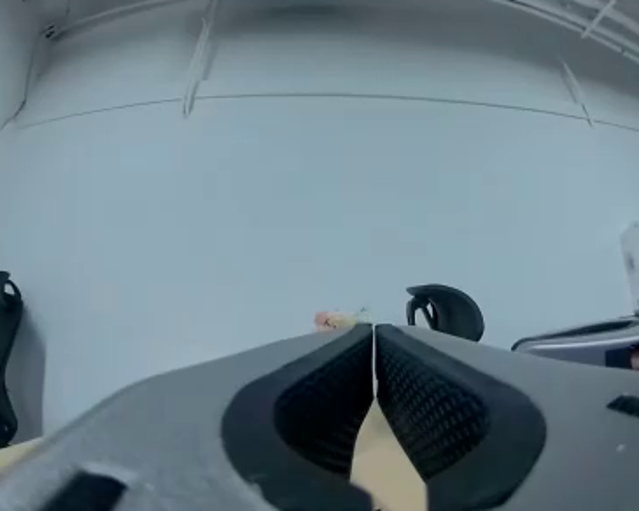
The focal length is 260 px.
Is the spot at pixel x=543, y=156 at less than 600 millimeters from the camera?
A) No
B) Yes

A) No

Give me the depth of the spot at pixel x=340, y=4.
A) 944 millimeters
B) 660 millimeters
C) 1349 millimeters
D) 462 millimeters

C) 1349 millimeters

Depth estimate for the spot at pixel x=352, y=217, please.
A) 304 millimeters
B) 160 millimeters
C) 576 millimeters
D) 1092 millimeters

D) 1092 millimeters

